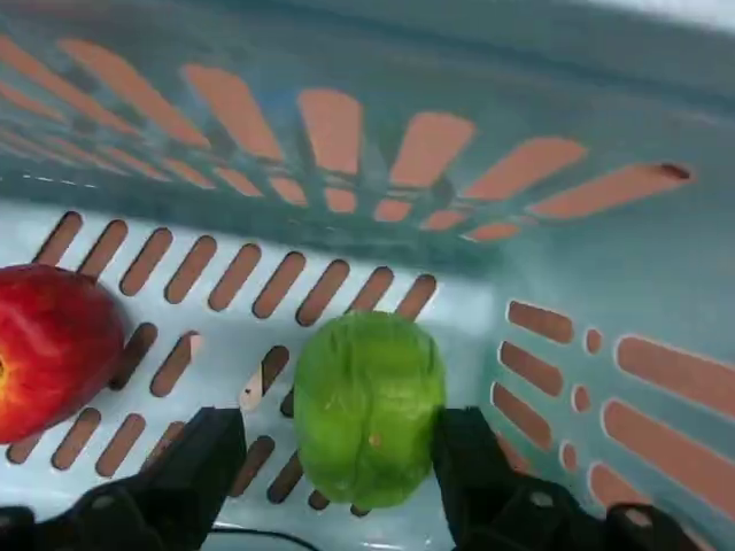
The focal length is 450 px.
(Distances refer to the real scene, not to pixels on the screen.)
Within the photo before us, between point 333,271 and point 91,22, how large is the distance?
0.16 m

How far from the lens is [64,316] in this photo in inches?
6.62

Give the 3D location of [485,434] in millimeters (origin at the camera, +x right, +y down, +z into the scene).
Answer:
(31, 42, 119)

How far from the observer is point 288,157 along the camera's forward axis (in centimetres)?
11.9

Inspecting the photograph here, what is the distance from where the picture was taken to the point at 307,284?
218 mm

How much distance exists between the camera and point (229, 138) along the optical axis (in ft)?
0.36

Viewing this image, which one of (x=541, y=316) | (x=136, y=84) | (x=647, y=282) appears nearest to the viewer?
(x=136, y=84)

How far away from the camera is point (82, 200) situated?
0.21m

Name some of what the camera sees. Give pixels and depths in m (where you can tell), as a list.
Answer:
- green apple [368, 405]
- red apple [51, 343]: 0.161 m

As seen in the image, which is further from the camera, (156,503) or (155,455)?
(155,455)

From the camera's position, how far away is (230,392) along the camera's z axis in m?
0.22

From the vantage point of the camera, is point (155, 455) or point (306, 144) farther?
point (155, 455)

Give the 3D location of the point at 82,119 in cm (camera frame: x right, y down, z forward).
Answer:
(-7.7, -4.3, 11.7)

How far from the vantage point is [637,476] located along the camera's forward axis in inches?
4.51

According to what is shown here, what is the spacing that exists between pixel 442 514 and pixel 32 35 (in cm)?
23.9

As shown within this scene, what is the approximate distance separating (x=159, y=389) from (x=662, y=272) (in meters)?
0.22

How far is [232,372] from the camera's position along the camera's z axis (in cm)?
22.0

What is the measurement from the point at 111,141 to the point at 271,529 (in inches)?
7.64
